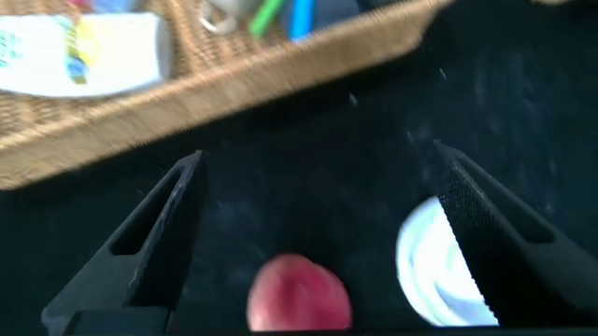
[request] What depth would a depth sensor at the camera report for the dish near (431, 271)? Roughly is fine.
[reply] 237 mm
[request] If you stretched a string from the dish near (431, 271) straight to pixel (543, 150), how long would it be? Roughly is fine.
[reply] 144 mm
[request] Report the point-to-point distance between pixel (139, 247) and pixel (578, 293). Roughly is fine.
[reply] 103 mm
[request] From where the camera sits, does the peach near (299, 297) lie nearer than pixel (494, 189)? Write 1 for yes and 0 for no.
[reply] 0
